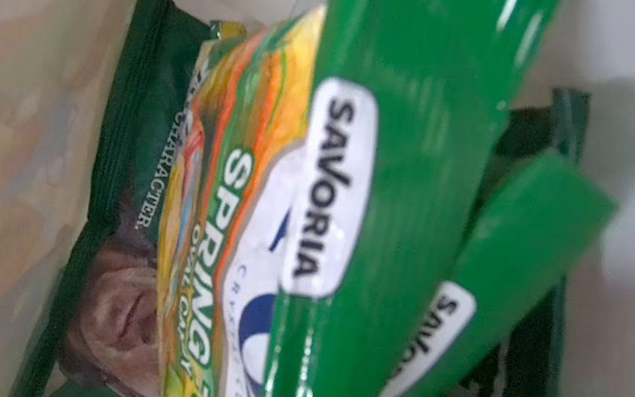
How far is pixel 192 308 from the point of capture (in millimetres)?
122

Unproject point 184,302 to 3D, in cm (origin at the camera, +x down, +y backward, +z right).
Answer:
(2.6, -12.6, -3.4)

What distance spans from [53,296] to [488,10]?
203 mm

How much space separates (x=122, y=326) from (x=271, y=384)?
0.158 metres

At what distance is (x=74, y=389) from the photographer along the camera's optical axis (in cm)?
21.6

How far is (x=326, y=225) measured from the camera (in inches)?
2.98

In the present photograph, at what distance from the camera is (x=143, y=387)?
218mm

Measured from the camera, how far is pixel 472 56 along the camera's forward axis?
7.1 cm

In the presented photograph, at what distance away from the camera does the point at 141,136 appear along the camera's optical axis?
208 millimetres

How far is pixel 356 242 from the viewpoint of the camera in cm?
7.7

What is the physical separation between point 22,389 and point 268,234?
175mm

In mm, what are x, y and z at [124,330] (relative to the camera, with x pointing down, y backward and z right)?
(55, -212, -85)

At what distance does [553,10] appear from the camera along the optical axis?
0.224ft

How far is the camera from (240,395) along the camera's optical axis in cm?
9.5

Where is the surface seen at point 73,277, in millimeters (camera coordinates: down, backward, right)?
(33, -209, -105)
